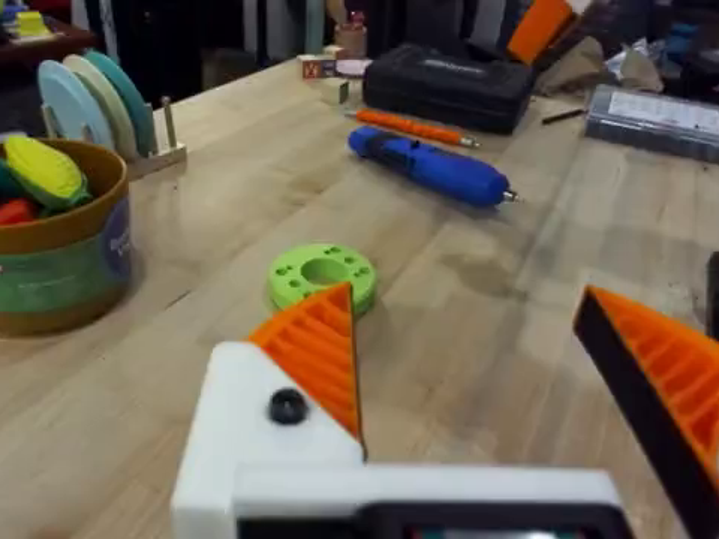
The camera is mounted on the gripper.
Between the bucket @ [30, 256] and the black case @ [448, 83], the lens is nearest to the bucket.
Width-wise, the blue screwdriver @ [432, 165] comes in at 2 inches.
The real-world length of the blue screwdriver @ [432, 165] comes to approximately 8 inches.
